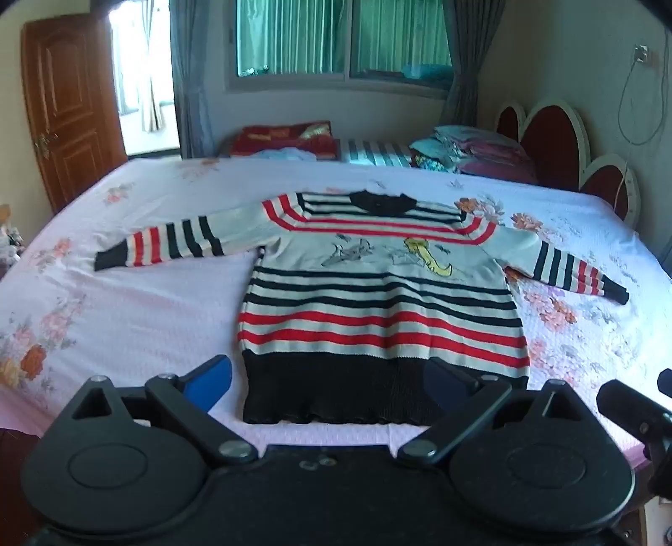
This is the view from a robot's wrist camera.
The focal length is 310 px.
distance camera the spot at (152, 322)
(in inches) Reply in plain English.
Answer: In this image, the depth of the spot at (152, 322) is roughly 15.8 inches.
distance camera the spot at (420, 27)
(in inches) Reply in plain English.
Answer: In this image, the depth of the spot at (420, 27) is roughly 67.3 inches.
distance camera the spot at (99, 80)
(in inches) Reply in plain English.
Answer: In this image, the depth of the spot at (99, 80) is roughly 62.2 inches.
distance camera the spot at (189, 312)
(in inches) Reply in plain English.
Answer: In this image, the depth of the spot at (189, 312) is roughly 16.6 inches.
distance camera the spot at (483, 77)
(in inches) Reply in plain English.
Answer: In this image, the depth of the spot at (483, 77) is roughly 63.2 inches.
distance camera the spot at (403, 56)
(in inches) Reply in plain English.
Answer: In this image, the depth of the spot at (403, 56) is roughly 74.2 inches.
